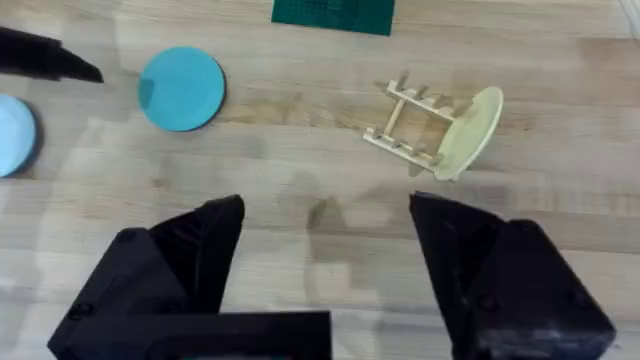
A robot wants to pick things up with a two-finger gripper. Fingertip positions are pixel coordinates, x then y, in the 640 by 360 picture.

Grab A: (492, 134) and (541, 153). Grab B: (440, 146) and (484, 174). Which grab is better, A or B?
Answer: B

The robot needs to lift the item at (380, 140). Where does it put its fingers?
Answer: [[462, 98], [511, 120]]

